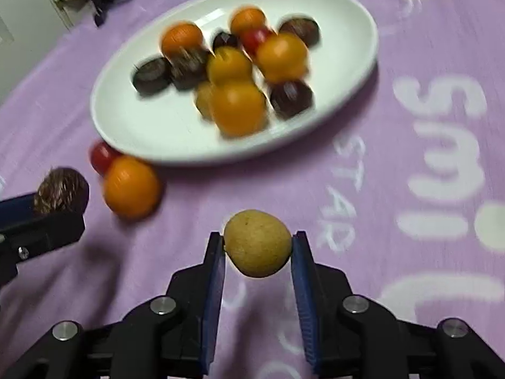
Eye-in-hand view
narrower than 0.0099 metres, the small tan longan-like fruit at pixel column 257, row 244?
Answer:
no
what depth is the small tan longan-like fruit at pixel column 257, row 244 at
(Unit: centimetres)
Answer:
10.9 centimetres
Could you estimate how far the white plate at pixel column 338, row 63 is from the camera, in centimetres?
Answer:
25.5 centimetres
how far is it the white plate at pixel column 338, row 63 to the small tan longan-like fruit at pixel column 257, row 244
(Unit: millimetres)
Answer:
191 millimetres
